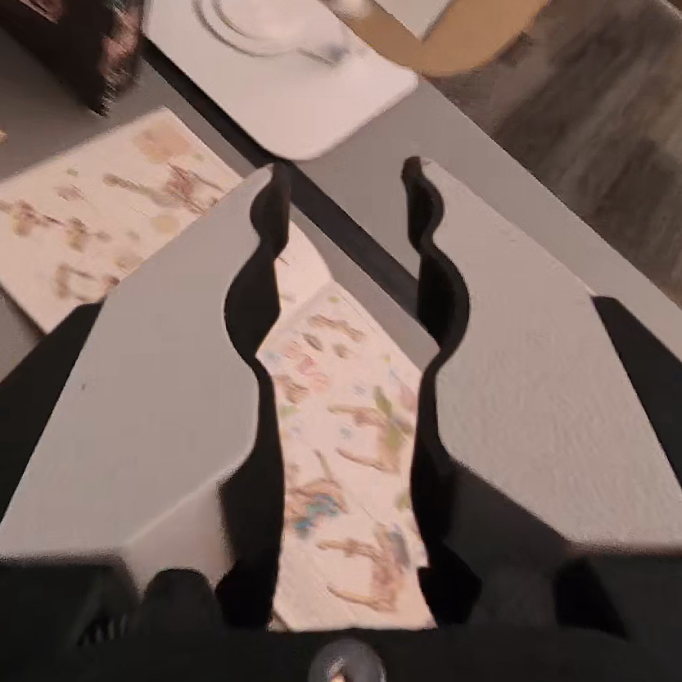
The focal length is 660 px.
Query: Which is farther from the spot the photo was taken from, pixel column 224, row 125 or pixel column 427, row 235?
A. pixel column 427, row 235
B. pixel column 224, row 125
Result: B.
Query: which of pixel column 656, row 92 and pixel column 610, row 428 does the camera see from farther away
A. pixel column 656, row 92
B. pixel column 610, row 428
Result: A.
Query: Along the viewing direction, how far away is pixel column 563, row 493?
A. 3.7 cm
B. 2.0 cm
C. 7.2 cm
Result: C.
Query: Can you tell how far pixel column 160, row 301 is from the camera?
A. 9.6 cm
B. 4.8 cm
Result: A.
Query: Tell me the distance from the viewpoint to pixel column 445, row 413.
A. 2.1 cm
B. 8.0 cm
C. 5.1 cm
D. 3.3 cm
Result: B.
Query: Please estimate how far pixel column 610, row 428 lies from pixel column 160, row 301.
A. 13.3 cm
B. 6.1 cm
C. 62.1 cm
D. 28.7 cm
Result: B.
